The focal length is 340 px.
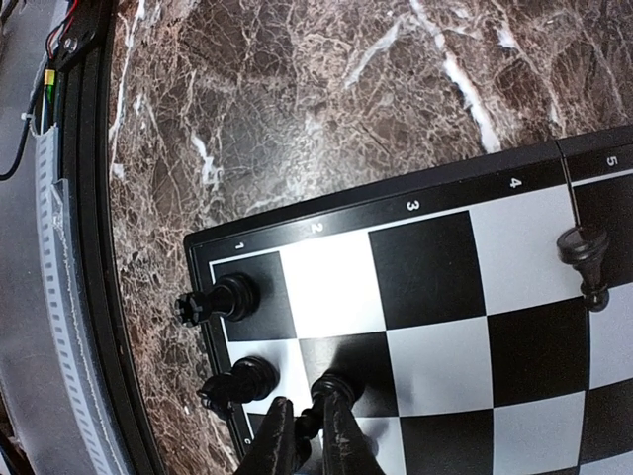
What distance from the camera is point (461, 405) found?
92 millimetres

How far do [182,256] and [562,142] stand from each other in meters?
0.163

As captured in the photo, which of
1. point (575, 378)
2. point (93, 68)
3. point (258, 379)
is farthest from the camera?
point (93, 68)

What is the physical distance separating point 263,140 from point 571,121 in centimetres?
11.8

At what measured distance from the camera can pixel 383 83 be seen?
0.373ft

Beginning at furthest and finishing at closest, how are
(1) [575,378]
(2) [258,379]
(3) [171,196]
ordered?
(3) [171,196]
(2) [258,379]
(1) [575,378]

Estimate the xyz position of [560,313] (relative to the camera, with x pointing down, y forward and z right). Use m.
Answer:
(0.022, 0.079, 0.074)

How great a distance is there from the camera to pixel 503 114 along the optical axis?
9.7 cm

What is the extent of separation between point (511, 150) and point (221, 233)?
10.5 centimetres

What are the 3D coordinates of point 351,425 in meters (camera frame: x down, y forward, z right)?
(0.045, 0.073, 0.011)

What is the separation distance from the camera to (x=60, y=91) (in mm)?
217

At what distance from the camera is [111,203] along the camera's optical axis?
184mm

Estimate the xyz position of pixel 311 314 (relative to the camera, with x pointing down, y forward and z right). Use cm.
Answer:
(2.6, 11.3, 0.1)

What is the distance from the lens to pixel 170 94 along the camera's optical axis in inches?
6.27

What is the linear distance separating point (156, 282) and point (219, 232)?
2.64 inches

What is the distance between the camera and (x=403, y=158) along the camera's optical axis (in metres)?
0.113

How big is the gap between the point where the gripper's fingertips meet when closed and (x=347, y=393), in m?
0.016

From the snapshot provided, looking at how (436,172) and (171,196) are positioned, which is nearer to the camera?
(436,172)

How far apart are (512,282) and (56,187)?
0.949 feet

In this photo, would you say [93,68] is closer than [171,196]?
No

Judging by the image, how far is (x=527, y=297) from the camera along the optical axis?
0.083m

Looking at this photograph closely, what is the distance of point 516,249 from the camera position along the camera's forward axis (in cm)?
8.4

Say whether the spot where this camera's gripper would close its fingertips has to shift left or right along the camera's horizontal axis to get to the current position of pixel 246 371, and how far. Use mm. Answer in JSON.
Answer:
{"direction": "left", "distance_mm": 22}

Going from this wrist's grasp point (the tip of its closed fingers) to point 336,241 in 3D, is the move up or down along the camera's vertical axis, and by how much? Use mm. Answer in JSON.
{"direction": "up", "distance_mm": 51}

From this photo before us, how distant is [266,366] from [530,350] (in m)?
0.091

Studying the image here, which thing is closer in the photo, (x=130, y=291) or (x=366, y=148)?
(x=366, y=148)

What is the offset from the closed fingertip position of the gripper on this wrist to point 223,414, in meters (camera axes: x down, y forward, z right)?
(0.006, 0.006, -0.028)
